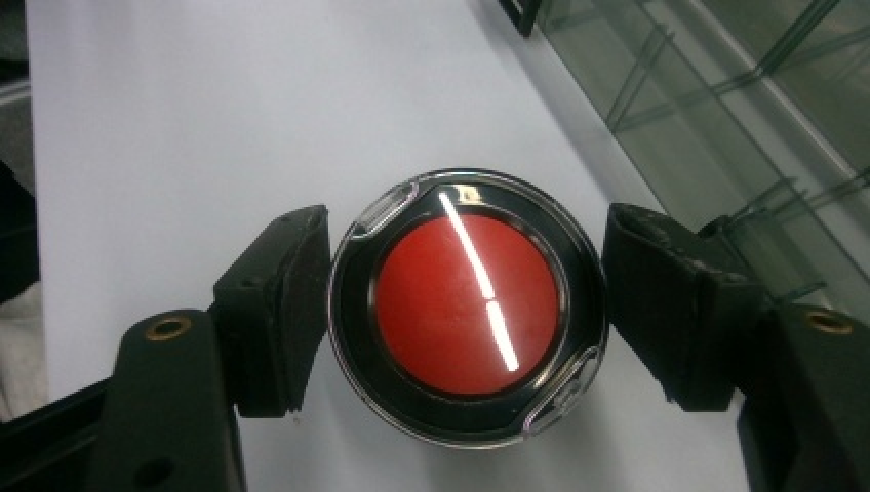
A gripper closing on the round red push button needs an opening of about 4cm.
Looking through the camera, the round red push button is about 9cm away.
